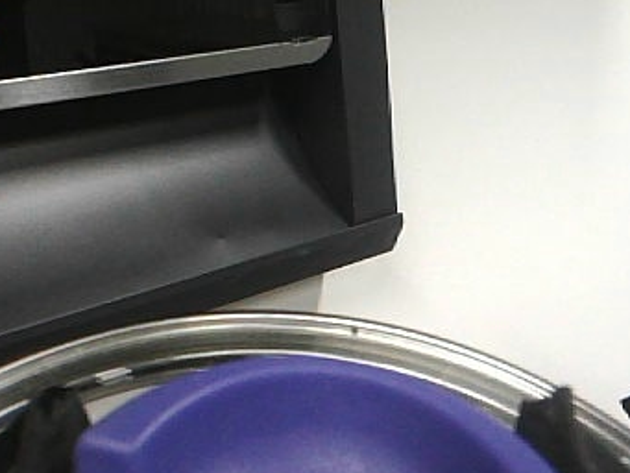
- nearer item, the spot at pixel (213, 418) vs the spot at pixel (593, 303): the spot at pixel (213, 418)
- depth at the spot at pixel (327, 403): 10 centimetres
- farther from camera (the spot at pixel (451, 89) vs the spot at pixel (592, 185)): the spot at pixel (592, 185)
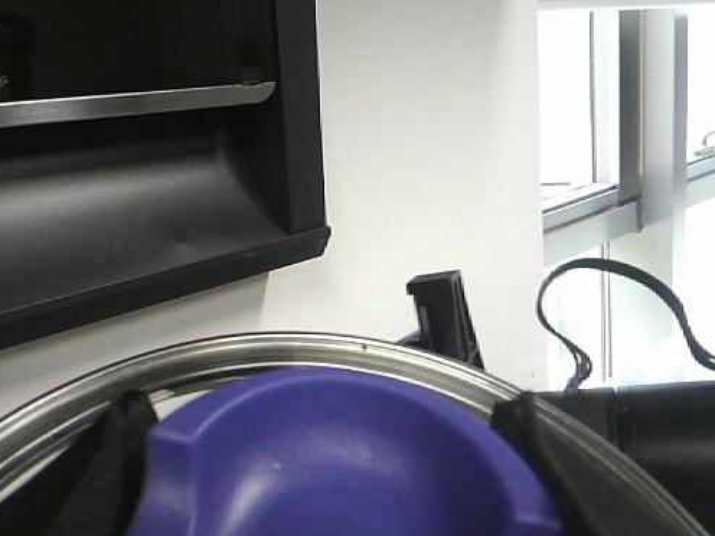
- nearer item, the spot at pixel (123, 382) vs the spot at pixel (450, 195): the spot at pixel (123, 382)
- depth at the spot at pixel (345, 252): 63 centimetres
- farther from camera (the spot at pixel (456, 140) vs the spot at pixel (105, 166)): the spot at pixel (456, 140)
